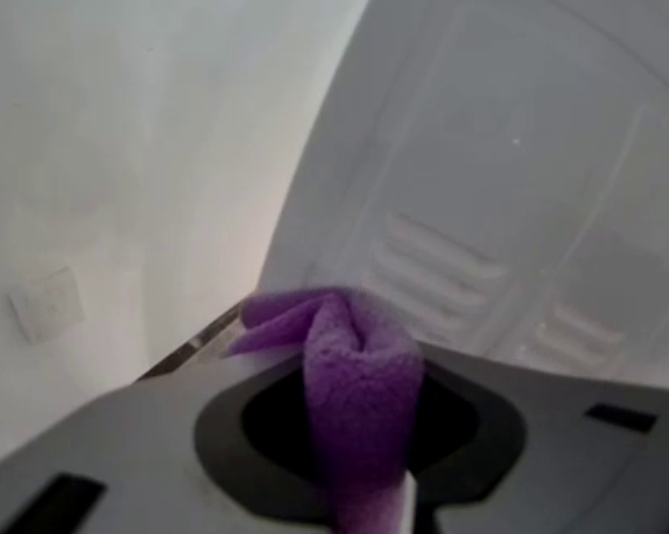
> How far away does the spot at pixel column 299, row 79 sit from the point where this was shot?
about 42.5 centimeters
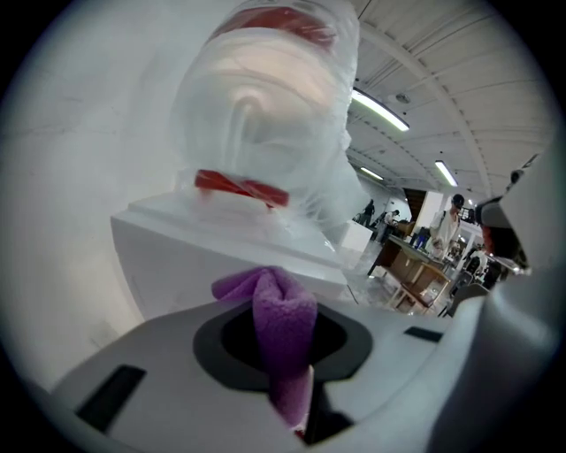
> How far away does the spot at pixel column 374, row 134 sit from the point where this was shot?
about 252.6 centimeters
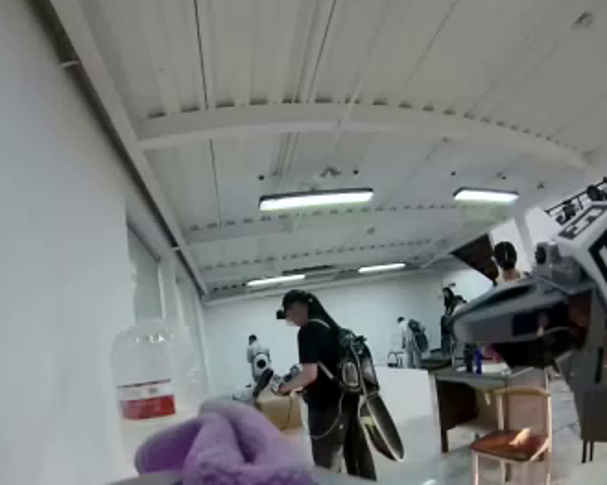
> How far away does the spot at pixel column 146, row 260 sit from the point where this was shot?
about 275.2 centimeters
